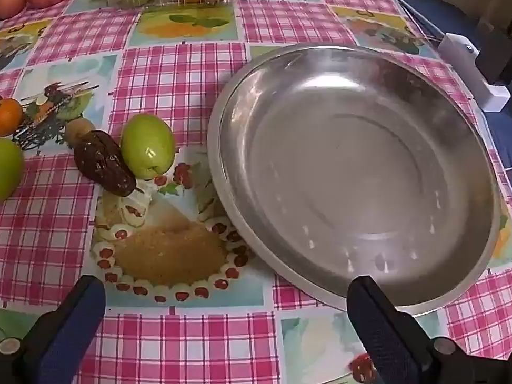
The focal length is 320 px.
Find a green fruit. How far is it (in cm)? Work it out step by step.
Pixel: (147, 143)
Edges: (147, 113), (147, 179)
Span in pixels = 179 − 113 = 66 px
Actual span ≈ 4.5 cm
Depth = focal length × actual span / span in pixels = 320 × 4.5 / 66 = 21.8 cm
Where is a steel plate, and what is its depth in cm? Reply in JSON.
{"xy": [346, 167], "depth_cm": 23.5}
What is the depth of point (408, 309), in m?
0.149
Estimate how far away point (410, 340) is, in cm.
6.6
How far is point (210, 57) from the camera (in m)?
0.285
